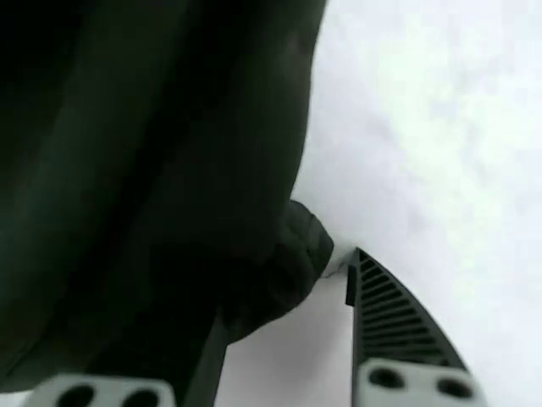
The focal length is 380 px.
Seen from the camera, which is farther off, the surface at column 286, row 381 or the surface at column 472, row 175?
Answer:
Probably the surface at column 286, row 381.
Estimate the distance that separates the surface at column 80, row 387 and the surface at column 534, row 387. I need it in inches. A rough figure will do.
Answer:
They're about 6 inches apart.
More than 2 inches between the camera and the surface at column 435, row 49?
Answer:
Yep
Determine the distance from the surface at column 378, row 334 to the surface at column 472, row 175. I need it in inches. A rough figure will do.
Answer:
About 3 inches apart.
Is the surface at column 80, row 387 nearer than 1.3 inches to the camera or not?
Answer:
Nope
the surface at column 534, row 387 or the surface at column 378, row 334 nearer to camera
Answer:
Closer: the surface at column 378, row 334
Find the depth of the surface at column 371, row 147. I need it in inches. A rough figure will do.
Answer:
The camera is 5 inches from the surface at column 371, row 147.
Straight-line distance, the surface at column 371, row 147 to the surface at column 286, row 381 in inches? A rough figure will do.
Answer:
Close to 4 inches.
